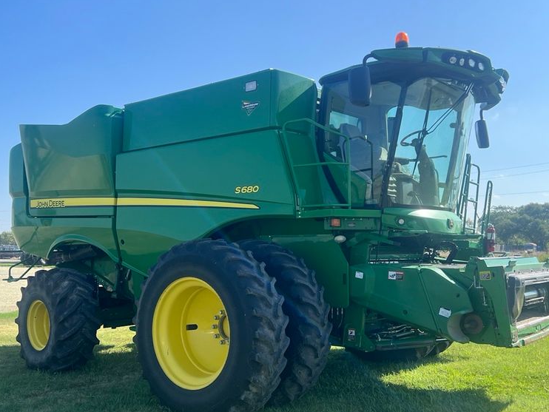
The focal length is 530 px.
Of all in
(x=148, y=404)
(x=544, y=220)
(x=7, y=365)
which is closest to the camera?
(x=148, y=404)

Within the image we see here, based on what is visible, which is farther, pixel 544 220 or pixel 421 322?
pixel 544 220

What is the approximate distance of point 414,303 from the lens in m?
4.24

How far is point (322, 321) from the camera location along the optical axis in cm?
417

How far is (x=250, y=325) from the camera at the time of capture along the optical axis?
12.6 feet

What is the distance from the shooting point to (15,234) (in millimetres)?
7301

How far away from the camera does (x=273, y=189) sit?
15.3 ft

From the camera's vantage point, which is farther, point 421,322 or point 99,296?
point 99,296

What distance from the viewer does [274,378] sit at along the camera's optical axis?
12.4 ft

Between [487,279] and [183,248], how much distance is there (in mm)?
2450

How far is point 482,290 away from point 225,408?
2102 mm

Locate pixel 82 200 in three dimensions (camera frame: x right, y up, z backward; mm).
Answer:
(-2242, 69, -6207)

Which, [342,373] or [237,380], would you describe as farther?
[342,373]

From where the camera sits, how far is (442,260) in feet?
18.9

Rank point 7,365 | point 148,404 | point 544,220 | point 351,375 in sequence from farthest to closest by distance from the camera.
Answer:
1. point 544,220
2. point 7,365
3. point 351,375
4. point 148,404

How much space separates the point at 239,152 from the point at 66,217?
2.72 meters

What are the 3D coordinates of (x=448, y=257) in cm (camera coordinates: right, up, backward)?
(191, -57, -583)

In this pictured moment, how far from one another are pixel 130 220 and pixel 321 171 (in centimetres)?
217

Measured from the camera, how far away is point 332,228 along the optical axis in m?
4.54

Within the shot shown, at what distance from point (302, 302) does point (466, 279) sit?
1.28 metres

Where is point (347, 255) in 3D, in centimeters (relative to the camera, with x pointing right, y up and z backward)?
(66, -45, -484)

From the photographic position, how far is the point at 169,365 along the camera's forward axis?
4.51 m

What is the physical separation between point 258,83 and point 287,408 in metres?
2.81
